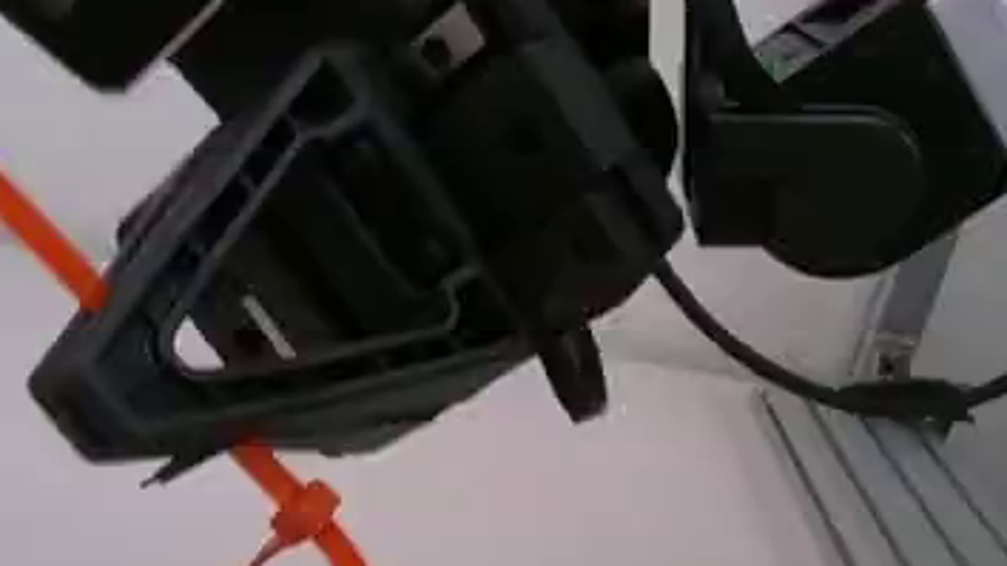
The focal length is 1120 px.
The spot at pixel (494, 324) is 24.4 cm above the work surface.
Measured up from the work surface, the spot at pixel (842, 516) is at 2.6 cm.
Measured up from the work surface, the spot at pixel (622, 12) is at 29.7 cm.
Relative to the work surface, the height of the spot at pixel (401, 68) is 28.2 cm.
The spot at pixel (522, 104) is 28.2 cm above the work surface.
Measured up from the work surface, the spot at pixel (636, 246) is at 26.3 cm.
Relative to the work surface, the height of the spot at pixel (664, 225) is 26.7 cm.
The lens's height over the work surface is 31.6 cm.
